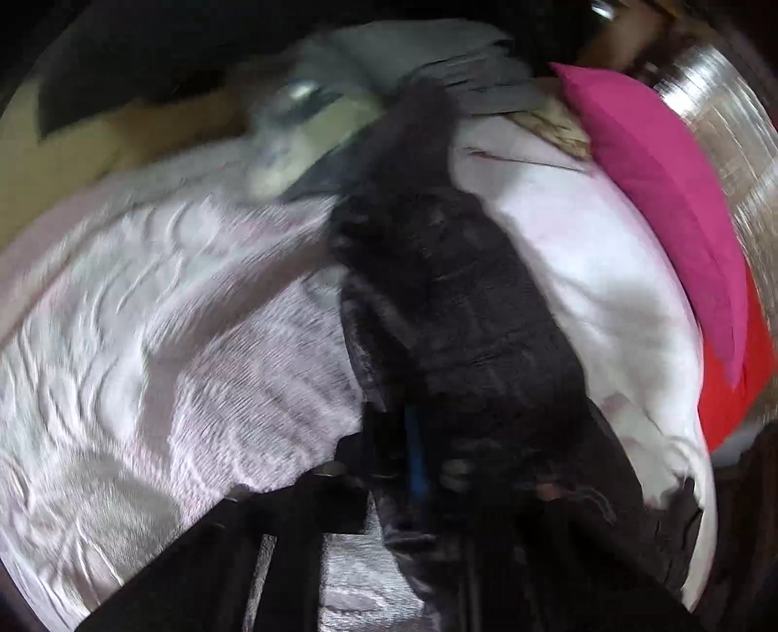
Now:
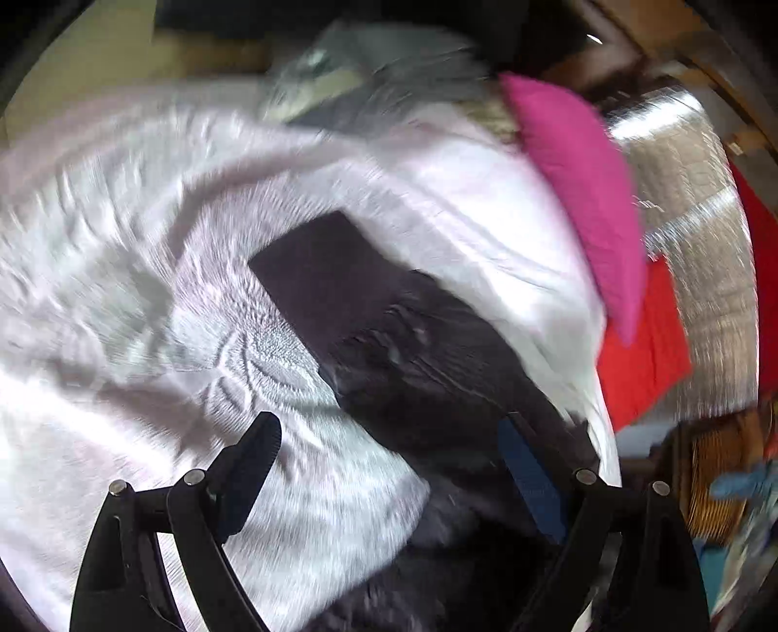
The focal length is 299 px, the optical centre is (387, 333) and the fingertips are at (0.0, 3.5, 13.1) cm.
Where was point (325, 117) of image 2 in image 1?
[342, 173]
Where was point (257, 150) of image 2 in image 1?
[246, 255]
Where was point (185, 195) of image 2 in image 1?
[148, 363]
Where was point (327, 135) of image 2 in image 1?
[349, 202]
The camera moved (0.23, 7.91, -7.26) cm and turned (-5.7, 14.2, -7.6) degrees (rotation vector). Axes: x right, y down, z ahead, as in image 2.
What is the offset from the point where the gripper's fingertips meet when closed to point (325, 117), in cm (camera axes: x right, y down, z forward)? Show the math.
Same point in image 1: (342, 173)
Lens distortion: too large to triangulate
Estimated depth ≈ 22.0 cm
Right of the camera ≈ -5.8 cm
Down from the camera ≈ -20.1 cm
Offset = (right, down, depth) - fingertips = (-5.8, -20.1, 22.0) - (0.0, 3.5, 13.1) = (-5.8, -23.6, 8.9) cm
Would the fingertips close on that exact spot? no
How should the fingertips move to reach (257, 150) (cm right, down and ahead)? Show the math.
Same point in image 1: (246, 255)
Lens distortion: too large to triangulate
Estimated depth ≈ 18.9 cm
Right of the camera ≈ -10.4 cm
Down from the camera ≈ -14.5 cm
Offset = (right, down, depth) - fingertips = (-10.4, -14.5, 18.9) - (0.0, 3.5, 13.1) = (-10.4, -18.0, 5.8) cm
Would the fingertips close on that exact spot? no
